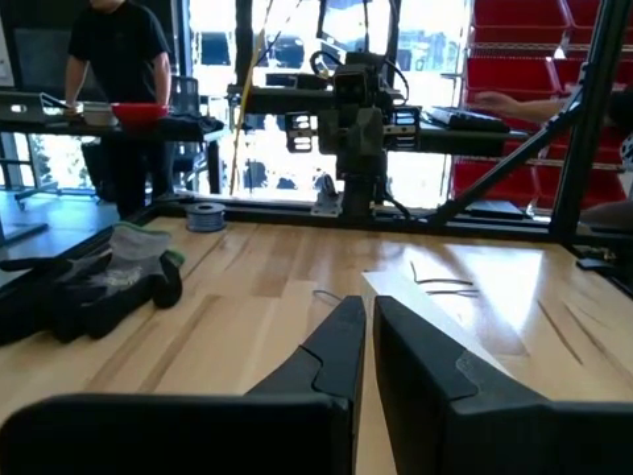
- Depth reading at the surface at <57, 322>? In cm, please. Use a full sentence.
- Along the camera's viewing axis, the surface at <57, 322> is 41.0 centimeters out.
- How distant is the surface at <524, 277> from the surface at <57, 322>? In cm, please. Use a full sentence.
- The straight-line distance between the surface at <57, 322> and the surface at <524, 277> is 54.6 centimeters.
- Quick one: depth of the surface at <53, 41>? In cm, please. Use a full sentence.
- From the look of it, the surface at <53, 41> is 312.4 centimeters from the camera.
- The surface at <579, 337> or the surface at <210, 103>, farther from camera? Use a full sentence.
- Between the surface at <579, 337> and the surface at <210, 103>, the more distant from the lens is the surface at <210, 103>.
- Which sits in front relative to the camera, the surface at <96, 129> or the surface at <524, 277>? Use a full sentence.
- In the comparison between the surface at <96, 129> and the surface at <524, 277>, the closer to the camera is the surface at <524, 277>.
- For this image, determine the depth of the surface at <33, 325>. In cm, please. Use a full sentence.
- The photo places the surface at <33, 325> at a depth of 41.5 centimeters.
